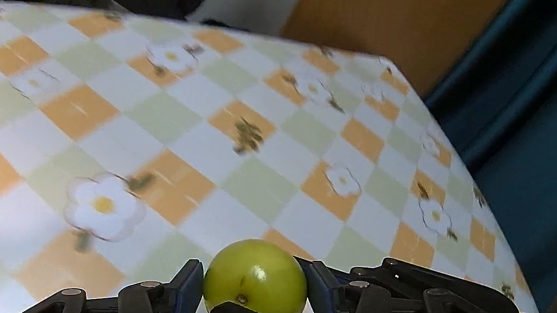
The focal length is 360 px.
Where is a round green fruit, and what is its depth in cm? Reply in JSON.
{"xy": [255, 279], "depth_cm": 14.9}
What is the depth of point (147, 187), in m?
0.265
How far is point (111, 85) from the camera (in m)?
0.311
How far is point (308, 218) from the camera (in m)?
0.310
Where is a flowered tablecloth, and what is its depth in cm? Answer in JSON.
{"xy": [211, 146], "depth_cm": 31.5}
